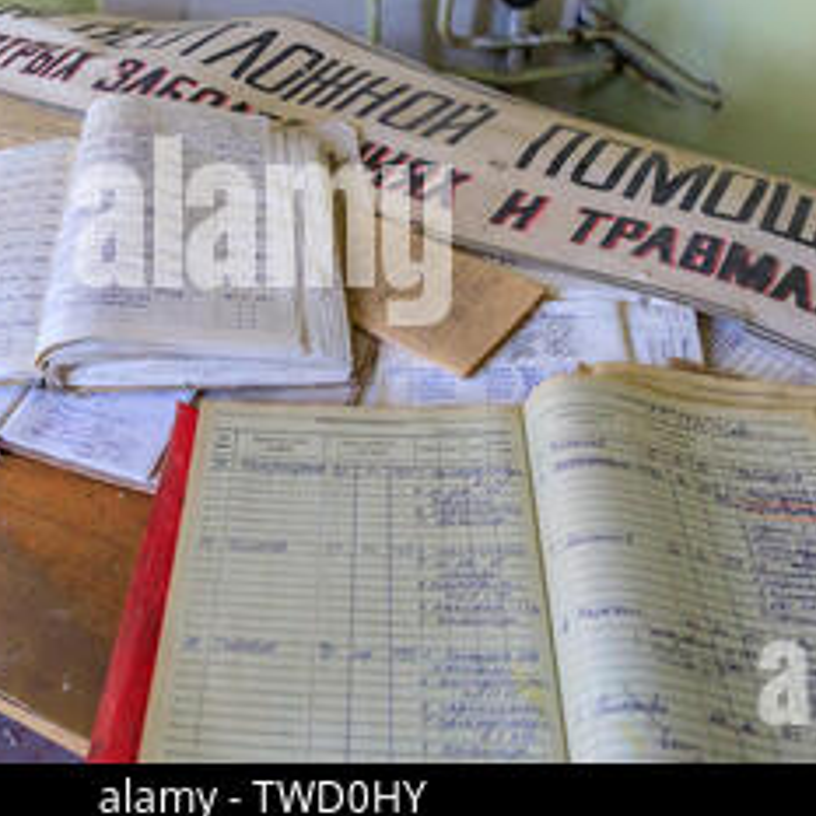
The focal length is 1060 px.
Question: Find the distance between the red book cover @ <145, 611> and the point at <457, 320>. (in cm) Answer in a sentence.
Answer: Measured in 3D, the distance from the red book cover @ <145, 611> to the point at <457, 320> is 29 cm.

Question: Going by depth from the camera, is the red book cover @ <145, 611> the nearer one relative to the point at <457, 320>? Write 1 for yes and 0 for no.
Answer: 1

Question: Which lies at a shorter distance from the camera: the yellowed page @ <355, 593> or the open notebook @ <47, 274>? Answer in a sentence.
Answer: The yellowed page @ <355, 593> and the open notebook @ <47, 274> differ in depth, and the closer of them is the yellowed page.

Question: Of the point at <583, 593> and the point at <789, 295>, which has the smaller depth? Answer in a sentence.
Answer: The point at <583, 593> and the point at <789, 295> differ in depth, and the closer of them is the point at <583, 593>.

